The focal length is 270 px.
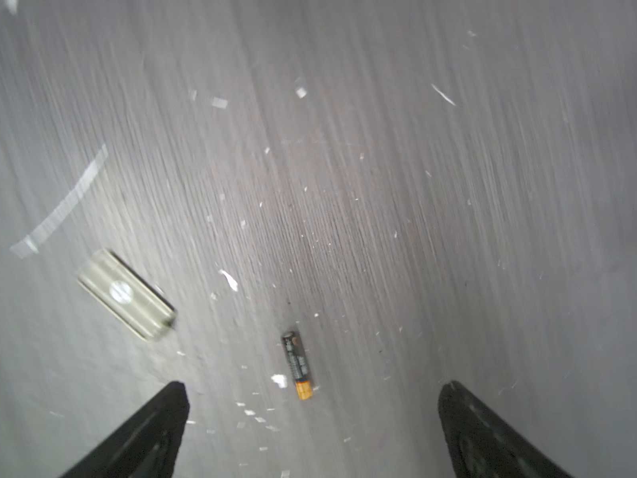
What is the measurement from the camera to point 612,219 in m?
0.26

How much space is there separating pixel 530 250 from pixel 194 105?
29.1cm

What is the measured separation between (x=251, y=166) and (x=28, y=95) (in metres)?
0.14

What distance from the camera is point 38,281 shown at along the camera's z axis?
16.0 cm

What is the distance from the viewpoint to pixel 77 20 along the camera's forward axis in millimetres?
167

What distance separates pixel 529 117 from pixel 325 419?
0.954ft

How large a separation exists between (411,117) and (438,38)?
0.219 feet

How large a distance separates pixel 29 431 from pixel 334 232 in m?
0.22

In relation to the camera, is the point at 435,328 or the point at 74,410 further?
the point at 435,328

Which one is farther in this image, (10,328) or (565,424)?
(565,424)

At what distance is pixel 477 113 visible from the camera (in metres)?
0.23

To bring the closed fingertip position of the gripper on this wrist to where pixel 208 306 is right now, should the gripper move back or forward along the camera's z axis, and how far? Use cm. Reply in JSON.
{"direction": "forward", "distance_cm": 8.6}

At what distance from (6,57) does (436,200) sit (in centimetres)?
29.7

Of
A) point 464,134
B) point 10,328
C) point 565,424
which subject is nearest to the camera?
point 10,328

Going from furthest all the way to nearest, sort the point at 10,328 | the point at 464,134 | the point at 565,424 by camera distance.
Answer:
the point at 565,424 → the point at 464,134 → the point at 10,328

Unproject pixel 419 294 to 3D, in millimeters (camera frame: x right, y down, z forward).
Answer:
(80, 42, 213)

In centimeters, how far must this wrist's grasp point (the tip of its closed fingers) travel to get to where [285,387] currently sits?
11.0

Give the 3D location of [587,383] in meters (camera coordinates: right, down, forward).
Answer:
(0.250, 0.126, 0.250)

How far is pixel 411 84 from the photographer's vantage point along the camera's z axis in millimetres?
214

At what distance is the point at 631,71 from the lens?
26.4cm

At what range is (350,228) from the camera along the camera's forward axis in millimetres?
202

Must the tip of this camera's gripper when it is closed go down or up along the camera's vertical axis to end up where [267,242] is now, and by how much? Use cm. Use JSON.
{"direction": "up", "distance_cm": 4.9}

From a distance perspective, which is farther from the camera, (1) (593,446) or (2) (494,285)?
(1) (593,446)

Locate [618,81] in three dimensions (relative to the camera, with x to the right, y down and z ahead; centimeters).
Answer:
(28.5, -14.0, 26.0)

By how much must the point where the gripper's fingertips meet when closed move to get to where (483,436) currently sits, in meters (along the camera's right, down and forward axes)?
(0.046, -0.003, -0.024)

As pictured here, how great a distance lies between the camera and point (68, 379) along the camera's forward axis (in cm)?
16.2

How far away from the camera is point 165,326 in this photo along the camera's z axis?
172 mm
